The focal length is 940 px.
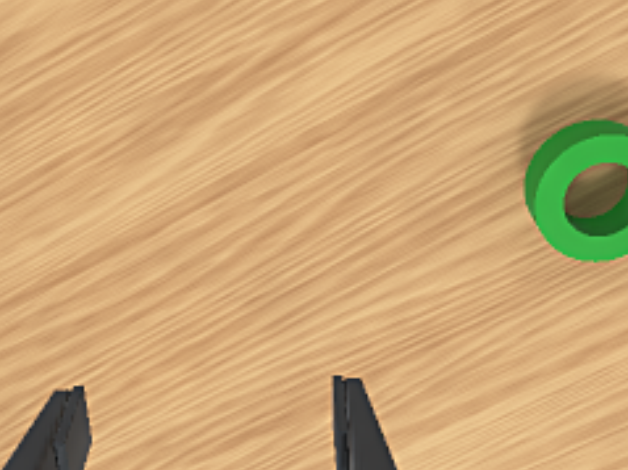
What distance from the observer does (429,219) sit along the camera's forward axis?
0.395m

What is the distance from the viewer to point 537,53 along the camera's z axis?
366 millimetres

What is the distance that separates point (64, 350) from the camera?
41.8 cm

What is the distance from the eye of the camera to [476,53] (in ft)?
1.198

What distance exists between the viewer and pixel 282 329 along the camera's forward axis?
1.363 ft

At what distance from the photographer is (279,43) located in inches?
14.24

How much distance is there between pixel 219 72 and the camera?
1.201ft

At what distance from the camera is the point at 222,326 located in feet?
1.359
